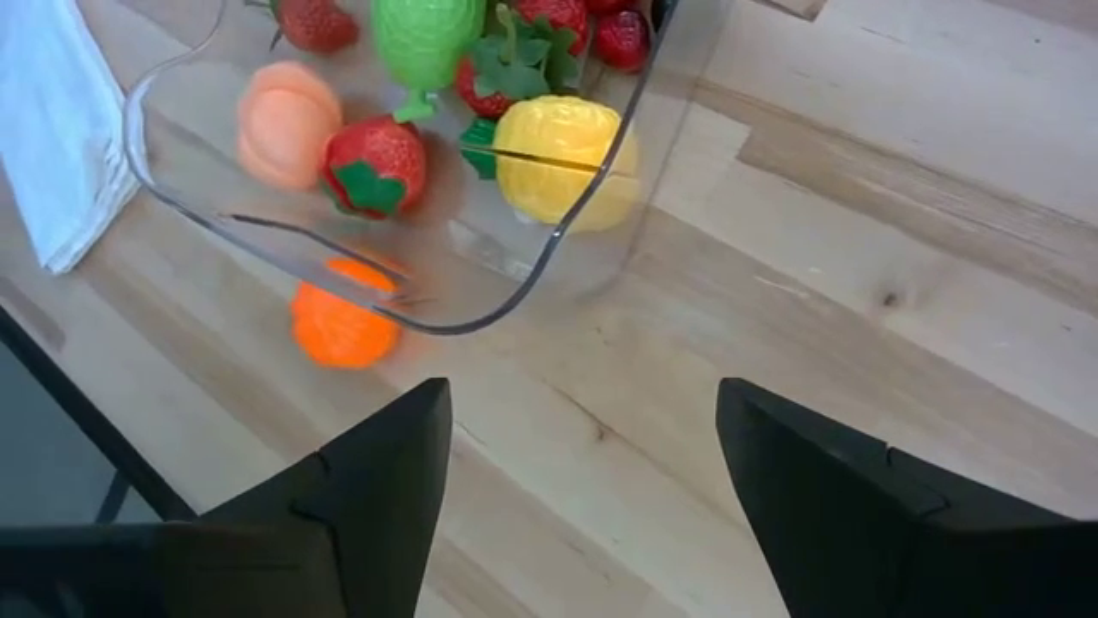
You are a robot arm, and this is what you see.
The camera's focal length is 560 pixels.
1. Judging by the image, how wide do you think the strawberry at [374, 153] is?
roughly 44 millimetres
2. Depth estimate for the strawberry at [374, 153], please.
roughly 233 millimetres
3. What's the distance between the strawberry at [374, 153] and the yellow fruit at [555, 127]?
roughly 84 millimetres
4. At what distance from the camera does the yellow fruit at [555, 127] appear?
roughly 195 millimetres
